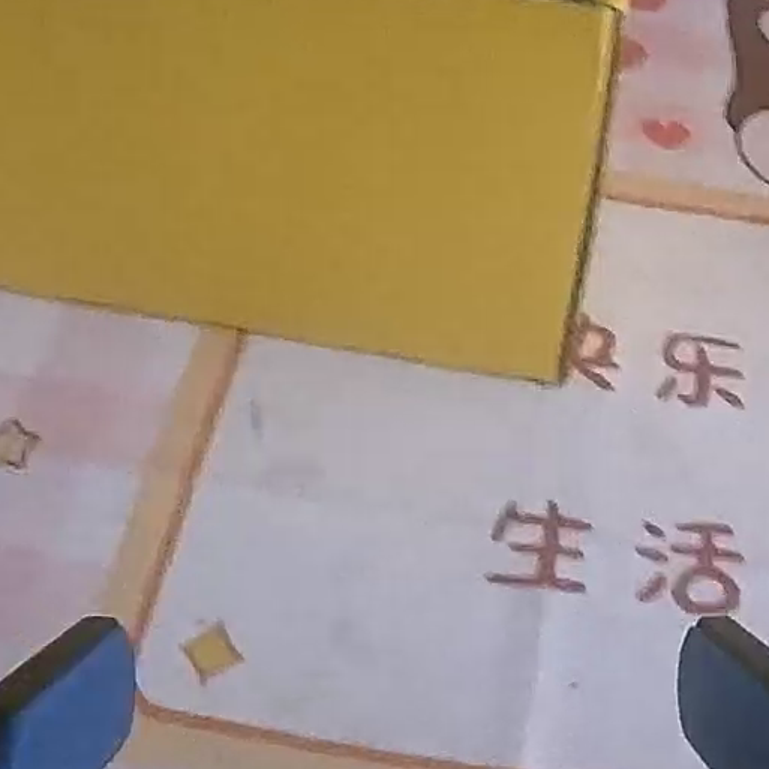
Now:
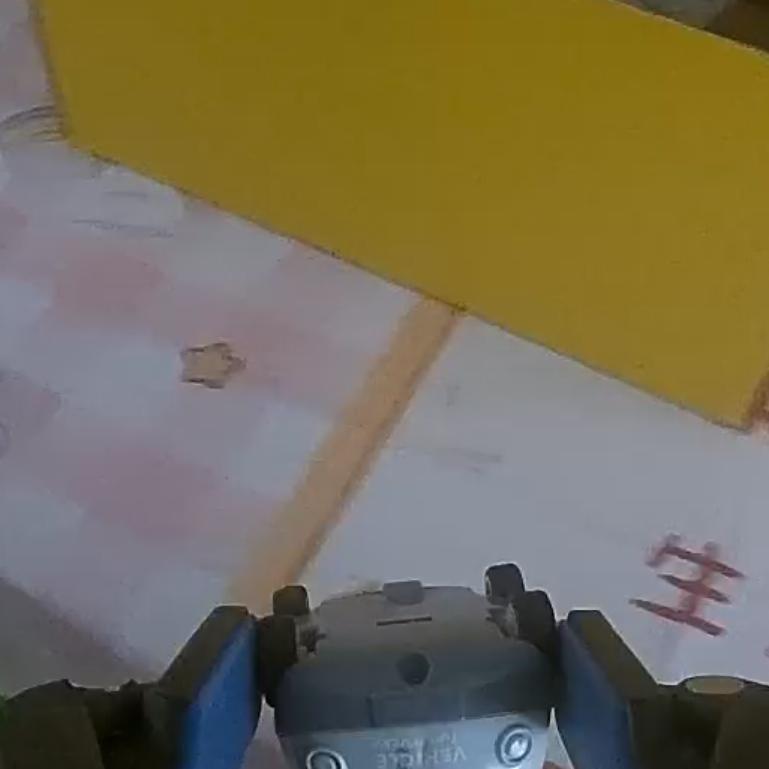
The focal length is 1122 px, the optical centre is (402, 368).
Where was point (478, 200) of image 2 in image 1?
[235, 215]
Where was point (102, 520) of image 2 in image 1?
out of view
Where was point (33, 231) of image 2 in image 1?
out of view
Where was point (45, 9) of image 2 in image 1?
out of view
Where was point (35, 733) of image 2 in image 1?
on the gripper
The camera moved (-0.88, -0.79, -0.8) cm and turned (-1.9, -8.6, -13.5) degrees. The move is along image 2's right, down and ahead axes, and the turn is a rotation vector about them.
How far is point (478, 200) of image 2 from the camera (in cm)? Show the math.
Same point in image 1: (235, 215)
Lens distortion: small
Corrected for the turn = (235, 215) rotated by (1.9, 8.6, 13.5) degrees = (447, 164)
Disparity in y = 164 - 200 = -36 px
Pixels from centre = 164 - 368 = -204 px
Depth = (focal length * move down - pixels from centre * move ahead) / disparity = (1122 * (-0.79) - (-204) * (-0.8)) / (-36) = (-886.38 - 163.2) / (-36) = -1049.58 / (-36) = 29.2 cm
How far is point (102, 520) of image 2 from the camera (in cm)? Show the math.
Same point in image 1: out of view, so can't triangulate
Estimated depth ~ 27.9 cm
